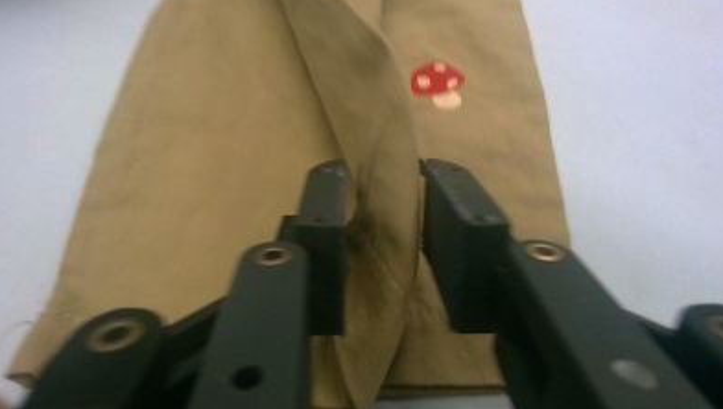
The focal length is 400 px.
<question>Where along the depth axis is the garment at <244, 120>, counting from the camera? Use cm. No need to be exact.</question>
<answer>16 cm</answer>
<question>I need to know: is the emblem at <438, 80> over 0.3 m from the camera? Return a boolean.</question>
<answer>False</answer>
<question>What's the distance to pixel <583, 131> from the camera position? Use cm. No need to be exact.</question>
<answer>15 cm</answer>
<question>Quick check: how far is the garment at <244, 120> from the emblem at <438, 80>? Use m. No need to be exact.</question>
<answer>0.08 m</answer>
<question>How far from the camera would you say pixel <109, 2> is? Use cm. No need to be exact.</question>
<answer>21 cm</answer>
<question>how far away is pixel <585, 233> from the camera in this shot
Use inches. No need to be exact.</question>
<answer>5 in</answer>
